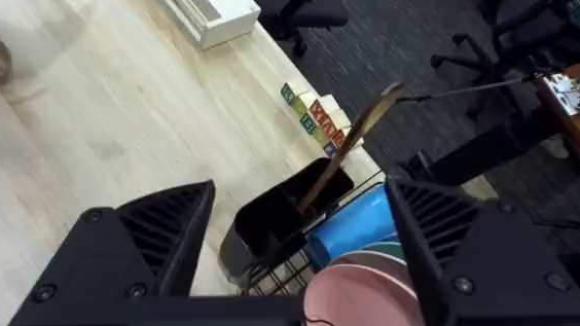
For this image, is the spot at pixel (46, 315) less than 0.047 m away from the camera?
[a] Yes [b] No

[b] No

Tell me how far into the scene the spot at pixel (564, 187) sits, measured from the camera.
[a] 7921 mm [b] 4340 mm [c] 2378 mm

[c] 2378 mm

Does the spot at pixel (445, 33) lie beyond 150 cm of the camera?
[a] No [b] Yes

[b] Yes

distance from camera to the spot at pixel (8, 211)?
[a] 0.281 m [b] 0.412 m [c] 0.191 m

[b] 0.412 m

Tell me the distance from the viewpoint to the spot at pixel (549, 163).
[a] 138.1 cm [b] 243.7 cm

[b] 243.7 cm

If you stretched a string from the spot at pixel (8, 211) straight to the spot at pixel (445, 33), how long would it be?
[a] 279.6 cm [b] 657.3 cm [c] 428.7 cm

[a] 279.6 cm

